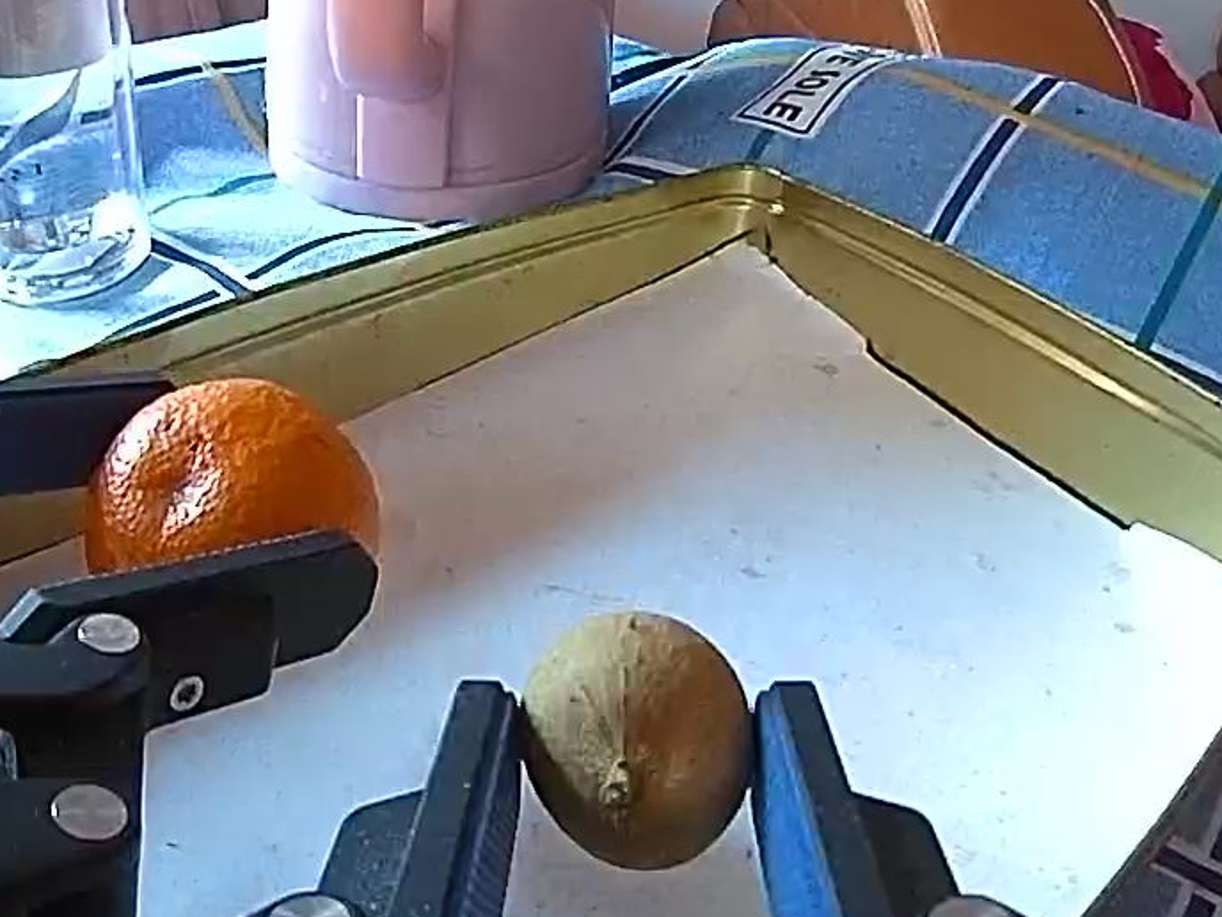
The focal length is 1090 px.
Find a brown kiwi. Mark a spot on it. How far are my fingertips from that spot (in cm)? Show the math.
Where the fingertips would meet: pixel (634, 733), depth ≈ 12.9 cm
Brown kiwi: pixel (636, 761), depth ≈ 10.8 cm
Ahead = object depth - fingertip depth = 10.8 - 12.9 = -2.1 cm
Right of the fingertips ≈ 0.0 cm
Down from the fingertips ≈ -0.3 cm
Straight-line distance = √(ahead² + right² + down²) = √((-2.1)² + 0.0² + (-0.3)²) = 2.1 cm
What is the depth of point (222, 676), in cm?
12.4
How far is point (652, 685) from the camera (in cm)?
11.3
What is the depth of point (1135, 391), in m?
0.242
